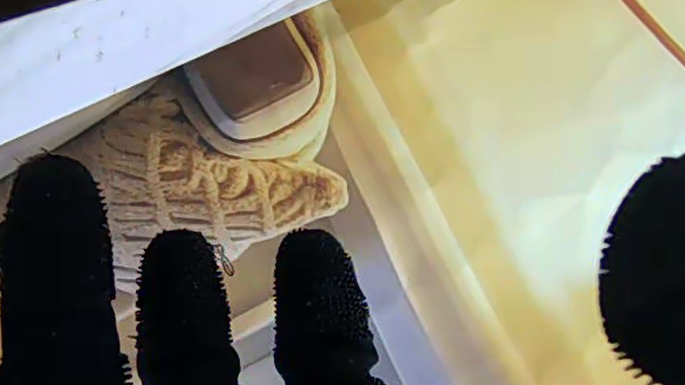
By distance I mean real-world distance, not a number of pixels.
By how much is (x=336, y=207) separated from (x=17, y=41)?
29.7 cm

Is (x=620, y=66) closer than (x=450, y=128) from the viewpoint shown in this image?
No

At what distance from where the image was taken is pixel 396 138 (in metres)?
0.572

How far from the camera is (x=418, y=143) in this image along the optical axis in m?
0.576

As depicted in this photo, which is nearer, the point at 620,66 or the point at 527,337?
the point at 527,337

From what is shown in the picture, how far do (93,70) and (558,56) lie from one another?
41.4 centimetres

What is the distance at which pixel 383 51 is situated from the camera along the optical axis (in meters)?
0.590

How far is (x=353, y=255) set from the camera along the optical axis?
1.764ft

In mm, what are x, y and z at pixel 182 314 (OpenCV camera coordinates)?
(-29, 22, 112)

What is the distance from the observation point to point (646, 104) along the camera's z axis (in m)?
0.640

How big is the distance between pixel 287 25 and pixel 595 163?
0.288 m

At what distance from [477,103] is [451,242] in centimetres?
12.4

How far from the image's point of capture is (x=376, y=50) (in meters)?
0.588

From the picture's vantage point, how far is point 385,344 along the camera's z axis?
52.6cm

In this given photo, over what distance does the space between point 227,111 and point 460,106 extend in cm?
19.8

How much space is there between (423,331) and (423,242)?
7.3 centimetres

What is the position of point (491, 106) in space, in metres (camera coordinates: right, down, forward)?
(0.121, -0.069, 0.601)

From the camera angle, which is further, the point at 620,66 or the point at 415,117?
the point at 620,66

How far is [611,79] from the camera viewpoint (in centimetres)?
63.7

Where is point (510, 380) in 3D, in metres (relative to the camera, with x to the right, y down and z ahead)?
(0.133, 0.154, 0.544)

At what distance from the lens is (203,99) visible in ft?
1.771
